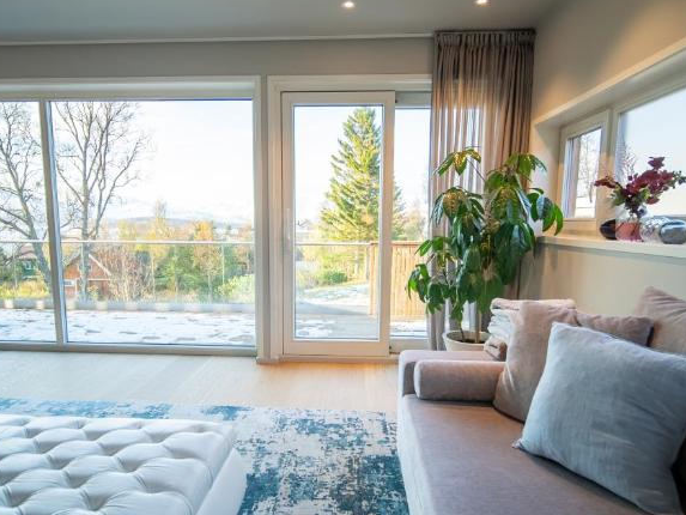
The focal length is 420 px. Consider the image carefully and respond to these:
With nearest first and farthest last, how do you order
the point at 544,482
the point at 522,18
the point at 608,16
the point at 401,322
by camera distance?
the point at 544,482, the point at 608,16, the point at 522,18, the point at 401,322

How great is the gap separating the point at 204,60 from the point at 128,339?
259cm

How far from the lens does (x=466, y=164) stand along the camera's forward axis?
126 inches

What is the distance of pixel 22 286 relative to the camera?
13.0 ft

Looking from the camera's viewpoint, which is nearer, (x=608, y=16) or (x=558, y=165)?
(x=608, y=16)

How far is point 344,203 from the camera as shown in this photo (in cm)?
354

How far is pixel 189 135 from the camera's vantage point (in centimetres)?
385

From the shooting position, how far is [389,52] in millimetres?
3352

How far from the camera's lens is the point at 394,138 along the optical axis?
3.48 m

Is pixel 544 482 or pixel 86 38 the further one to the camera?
pixel 86 38

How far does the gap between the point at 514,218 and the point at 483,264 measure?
350 millimetres

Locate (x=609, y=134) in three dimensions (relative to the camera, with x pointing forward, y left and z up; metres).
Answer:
(2.53, -1.53, 0.69)

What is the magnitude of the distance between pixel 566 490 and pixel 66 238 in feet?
13.7

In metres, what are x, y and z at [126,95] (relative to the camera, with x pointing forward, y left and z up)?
(3.58, 1.86, 1.36)

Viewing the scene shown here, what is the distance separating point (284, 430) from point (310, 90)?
2590 mm

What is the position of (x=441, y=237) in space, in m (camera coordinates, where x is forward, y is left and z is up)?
(2.95, -0.67, 0.12)

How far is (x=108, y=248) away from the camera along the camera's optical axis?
401 cm

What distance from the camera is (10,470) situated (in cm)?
123

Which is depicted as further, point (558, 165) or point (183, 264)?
point (183, 264)

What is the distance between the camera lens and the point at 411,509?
1.42 meters

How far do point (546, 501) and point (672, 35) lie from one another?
1945 millimetres

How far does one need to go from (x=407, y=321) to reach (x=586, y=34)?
7.95ft

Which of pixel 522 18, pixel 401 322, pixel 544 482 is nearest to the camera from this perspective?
pixel 544 482
